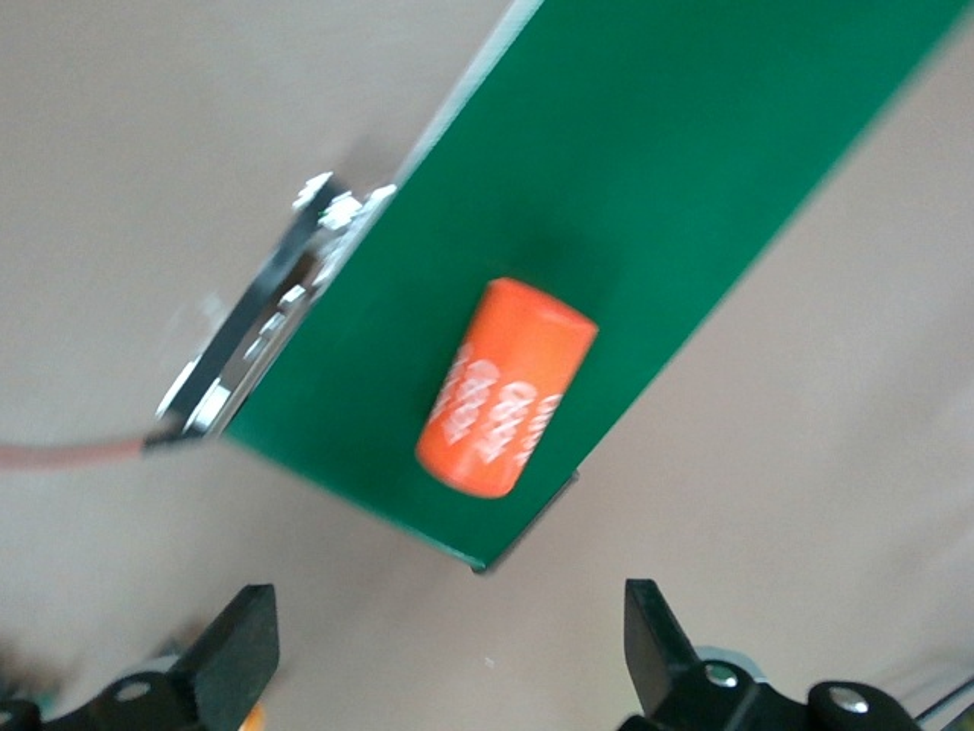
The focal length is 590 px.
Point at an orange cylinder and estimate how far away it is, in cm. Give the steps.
Location: (525, 346)
Opposite edges: (453, 367), (551, 416)
Apparent size = sqrt((551 - 453)^2 + (416 - 367)^2) = 110 px
Actual size ≈ 4.5 cm
Depth = focal length * actual size / apparent size = 590 * 4.5 / 110 = 24.1 cm
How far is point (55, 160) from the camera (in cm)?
26.6
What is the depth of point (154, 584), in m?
0.357
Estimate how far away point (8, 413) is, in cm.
30.4
